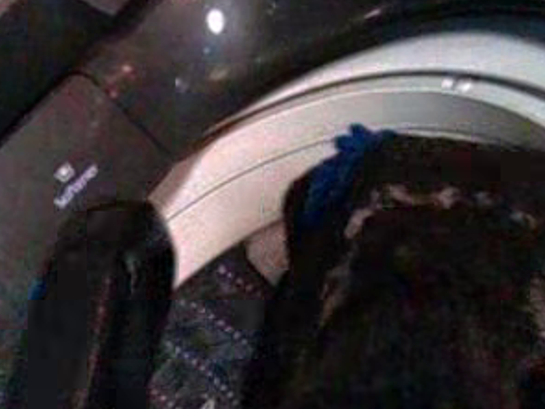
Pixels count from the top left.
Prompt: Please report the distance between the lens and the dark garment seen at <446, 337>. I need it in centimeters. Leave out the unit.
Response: 6.5

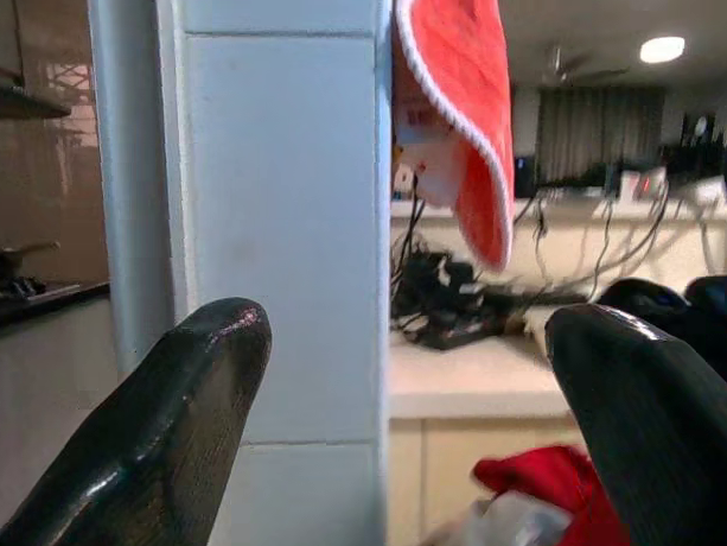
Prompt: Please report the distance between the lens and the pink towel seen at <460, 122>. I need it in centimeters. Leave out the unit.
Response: 34.0

